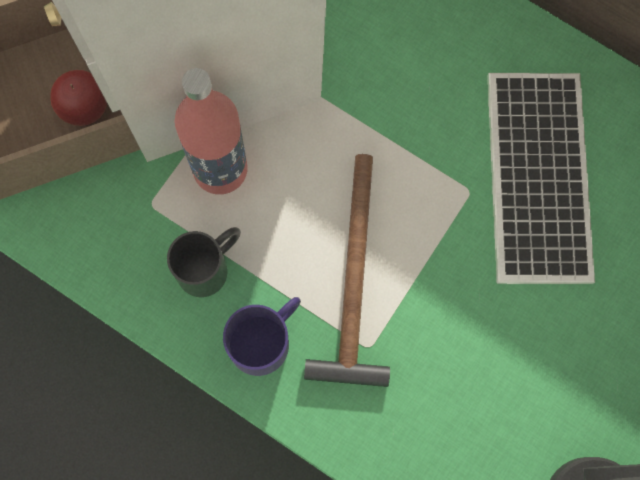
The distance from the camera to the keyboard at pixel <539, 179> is 1.27 m.
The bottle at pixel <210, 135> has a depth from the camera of 1.07 m.
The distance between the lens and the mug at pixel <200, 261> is 1.24 m.
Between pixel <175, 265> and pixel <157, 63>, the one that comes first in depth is pixel <157, 63>.
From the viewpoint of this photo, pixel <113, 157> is 1.26 m away.
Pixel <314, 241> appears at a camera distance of 1.26 m.
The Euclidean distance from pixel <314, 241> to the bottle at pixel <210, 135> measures 0.25 m.
